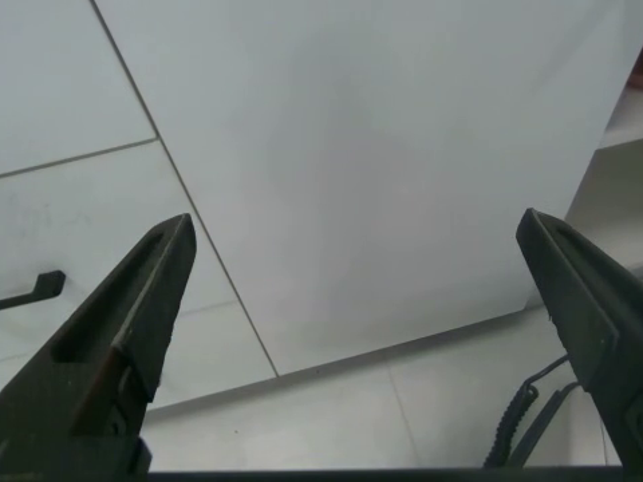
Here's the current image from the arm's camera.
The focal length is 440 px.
Tell me how far into the scene the closed door located at 409,147 sits, measured from the camera. No need to be exact. 0.37 m or so.
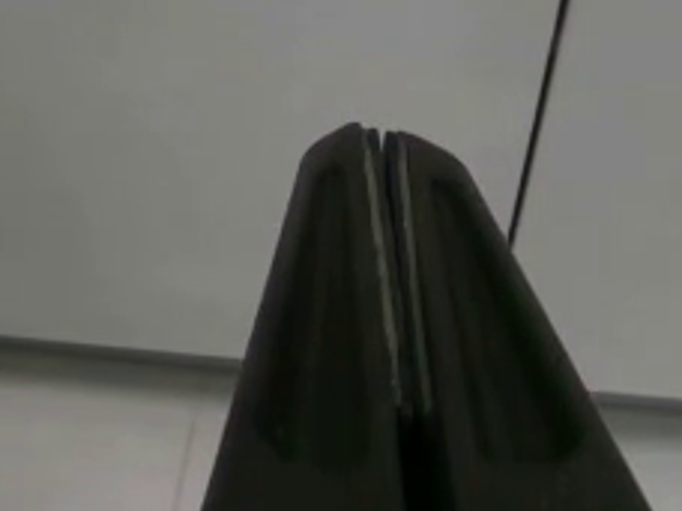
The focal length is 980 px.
Tell me how far into the scene pixel 28,464 sits, measured from the camera. No need to be exact. 0.76 m or so.
